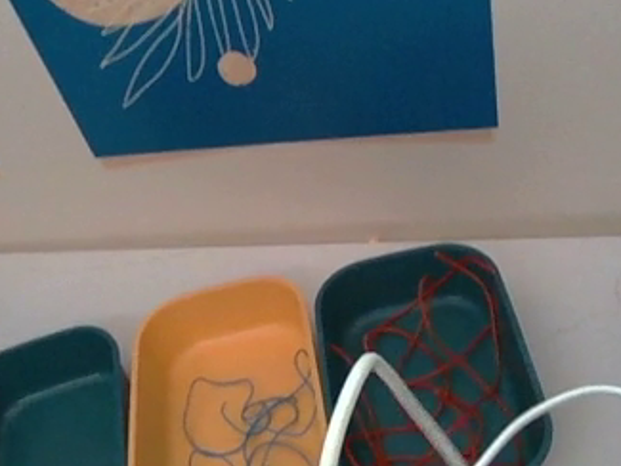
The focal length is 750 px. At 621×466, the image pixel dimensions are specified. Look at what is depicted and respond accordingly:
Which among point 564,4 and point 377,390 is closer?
point 564,4

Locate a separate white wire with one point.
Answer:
(602, 394)

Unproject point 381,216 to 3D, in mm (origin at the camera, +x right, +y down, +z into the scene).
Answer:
(74, -16, 794)

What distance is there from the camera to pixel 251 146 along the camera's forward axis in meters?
0.76

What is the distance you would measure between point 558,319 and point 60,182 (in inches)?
21.51

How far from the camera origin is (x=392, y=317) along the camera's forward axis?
0.71 metres

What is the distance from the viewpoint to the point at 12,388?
0.73 metres

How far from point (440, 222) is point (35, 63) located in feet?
1.41

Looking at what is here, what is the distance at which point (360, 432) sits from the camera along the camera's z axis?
24.69 inches

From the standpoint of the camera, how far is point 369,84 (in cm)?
68.1

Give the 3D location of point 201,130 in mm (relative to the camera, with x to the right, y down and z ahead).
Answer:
(-108, -101, 753)

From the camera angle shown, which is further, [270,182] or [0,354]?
[270,182]

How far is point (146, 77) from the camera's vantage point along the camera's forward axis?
716 mm

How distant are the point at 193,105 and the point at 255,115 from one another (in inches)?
2.36

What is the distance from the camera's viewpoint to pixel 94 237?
0.90 meters

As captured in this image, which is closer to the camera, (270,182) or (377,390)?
(377,390)

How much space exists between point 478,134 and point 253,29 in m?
0.22

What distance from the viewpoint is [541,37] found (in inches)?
24.36
